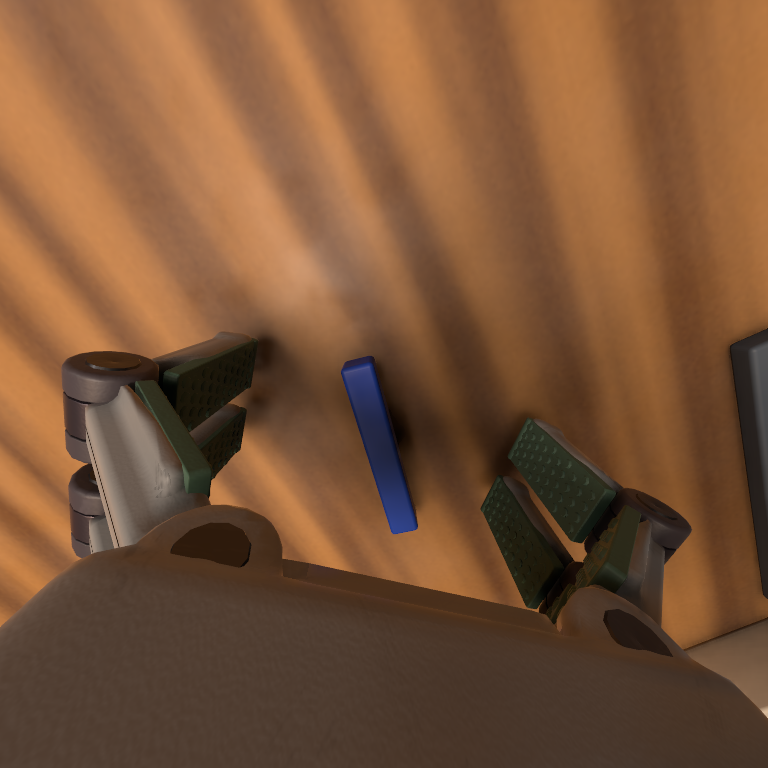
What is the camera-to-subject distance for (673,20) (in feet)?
0.311

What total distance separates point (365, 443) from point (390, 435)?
1.2cm

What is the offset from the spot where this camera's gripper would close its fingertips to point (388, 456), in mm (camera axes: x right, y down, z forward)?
(3, 11, 6)

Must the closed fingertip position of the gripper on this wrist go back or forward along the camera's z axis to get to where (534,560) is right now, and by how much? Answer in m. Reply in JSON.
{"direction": "back", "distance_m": 0.028}

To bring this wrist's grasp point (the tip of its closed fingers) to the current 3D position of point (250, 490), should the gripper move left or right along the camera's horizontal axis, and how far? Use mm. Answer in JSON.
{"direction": "left", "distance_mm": 69}

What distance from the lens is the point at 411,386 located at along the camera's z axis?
13.7 cm

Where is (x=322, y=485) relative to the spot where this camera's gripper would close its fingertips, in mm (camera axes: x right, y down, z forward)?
(-31, 32, 28)

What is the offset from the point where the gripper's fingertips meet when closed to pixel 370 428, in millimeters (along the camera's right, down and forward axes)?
(-5, -2, 1)

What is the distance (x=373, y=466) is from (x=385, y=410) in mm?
28

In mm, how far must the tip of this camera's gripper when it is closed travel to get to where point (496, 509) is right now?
60

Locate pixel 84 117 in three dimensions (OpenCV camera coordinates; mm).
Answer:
(-103, -91, 102)

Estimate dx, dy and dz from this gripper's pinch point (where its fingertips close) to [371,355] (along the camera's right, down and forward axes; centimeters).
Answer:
(-0.4, -3.3, 0.4)

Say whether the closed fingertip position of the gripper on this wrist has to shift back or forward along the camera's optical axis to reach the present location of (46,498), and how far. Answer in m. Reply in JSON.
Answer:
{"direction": "forward", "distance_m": 0.029}

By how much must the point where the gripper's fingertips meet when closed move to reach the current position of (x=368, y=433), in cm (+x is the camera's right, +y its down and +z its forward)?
(-0.6, 0.1, 0.1)

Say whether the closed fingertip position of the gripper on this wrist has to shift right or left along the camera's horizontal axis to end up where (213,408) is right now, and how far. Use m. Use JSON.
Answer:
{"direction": "left", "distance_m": 0.052}

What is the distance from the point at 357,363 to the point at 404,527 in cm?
8.6

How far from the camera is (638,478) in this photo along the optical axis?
0.509 ft

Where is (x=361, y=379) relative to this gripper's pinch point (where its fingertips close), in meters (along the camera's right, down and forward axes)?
(-0.008, -0.023, -0.007)

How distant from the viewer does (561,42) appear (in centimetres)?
9.7

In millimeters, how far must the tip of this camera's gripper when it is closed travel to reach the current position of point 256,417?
61
